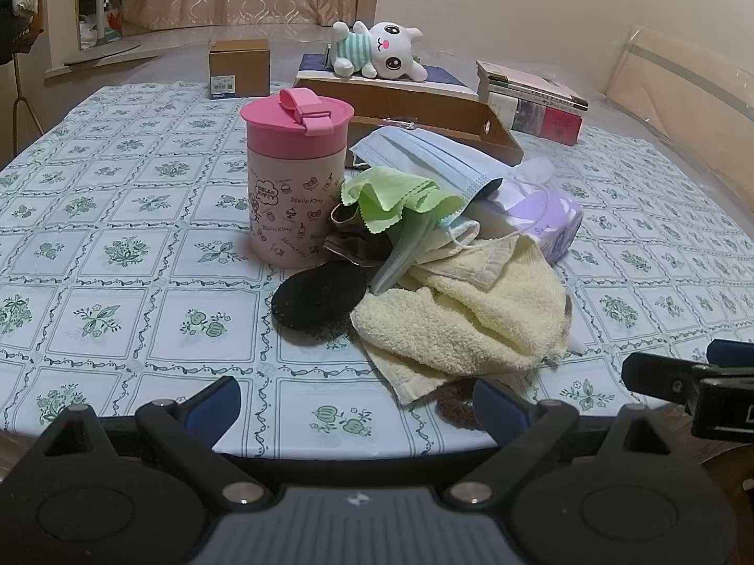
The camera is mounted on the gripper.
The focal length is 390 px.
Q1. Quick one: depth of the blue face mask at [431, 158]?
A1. 0.330 m.

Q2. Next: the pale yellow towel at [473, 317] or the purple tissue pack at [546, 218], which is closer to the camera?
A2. The pale yellow towel.

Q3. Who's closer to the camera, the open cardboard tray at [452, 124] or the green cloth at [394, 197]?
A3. The green cloth.

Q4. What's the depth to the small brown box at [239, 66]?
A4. 0.646 m.

